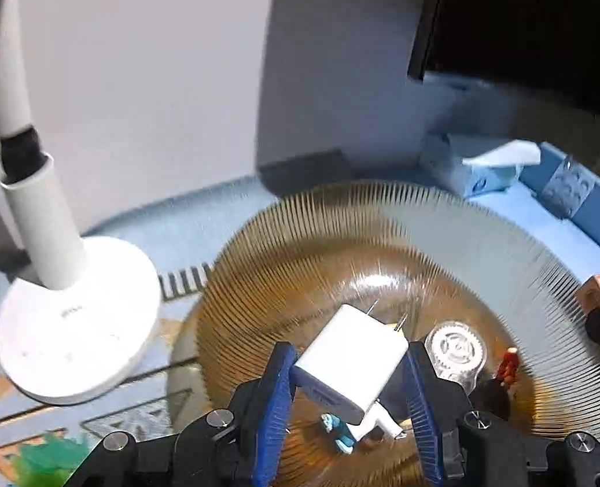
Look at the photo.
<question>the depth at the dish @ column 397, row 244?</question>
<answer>31.0 centimetres</answer>
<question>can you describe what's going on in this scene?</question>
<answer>a gripper with blue-padded fingers is holding a white charger over a ribbed, amber-tinted glass bowl with a few small items in it. the bowl sits on a table with a colorful patterned surface, next to the round white base of a stand or lamp. a tissue box and a dark screen-like object are toward the back right.</answer>
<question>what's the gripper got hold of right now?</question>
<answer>it's holding a white plug-in charger between its two blue-padded fingers.</answer>
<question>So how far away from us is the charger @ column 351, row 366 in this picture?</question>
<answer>10.4 centimetres</answer>
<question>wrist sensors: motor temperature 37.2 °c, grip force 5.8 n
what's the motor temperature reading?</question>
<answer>the motor temperature is 37.2 °c.</answer>
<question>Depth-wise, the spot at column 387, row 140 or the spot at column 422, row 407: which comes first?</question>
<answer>The spot at column 422, row 407</answer>
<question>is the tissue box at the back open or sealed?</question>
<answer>it looks open, with a tissue sticking out of the top.</answer>
